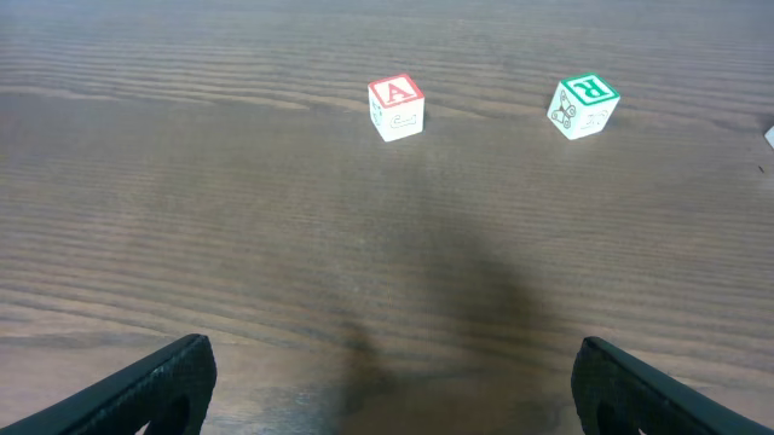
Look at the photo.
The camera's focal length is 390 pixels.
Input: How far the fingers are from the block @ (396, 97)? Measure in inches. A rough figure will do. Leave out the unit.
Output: 8
